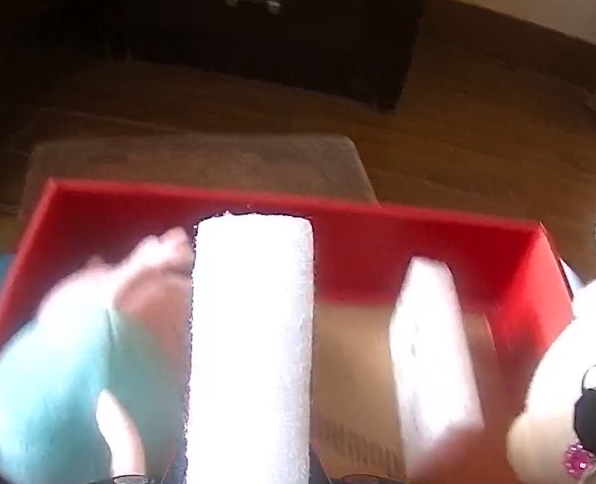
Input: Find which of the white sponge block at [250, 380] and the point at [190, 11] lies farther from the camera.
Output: the point at [190, 11]
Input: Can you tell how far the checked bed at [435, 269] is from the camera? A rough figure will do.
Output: no checked bed in view
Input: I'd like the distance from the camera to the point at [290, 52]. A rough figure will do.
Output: 102 cm
